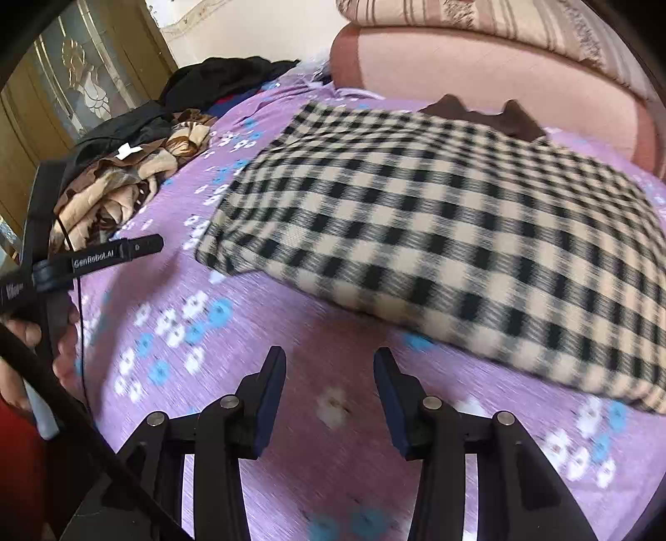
- Please tell me the depth of the point at (x=135, y=366) as seen from the camera.
- ~17.4 centimetres
- What's the camera's distance to the point at (x=409, y=302)?
- ~12.4 centimetres
- Which of the point at (x=446, y=87) and the point at (x=381, y=98) is at the greater distance from the camera?
- the point at (x=381, y=98)
- Find out if the point at (x=199, y=260) is farther than 31 centimetres from the camera
- no
- How far from the camera would you say the point at (x=172, y=171) is?
- ~40.0 centimetres
- From the camera, how far is the point at (x=526, y=342)?
- ~8.7 centimetres
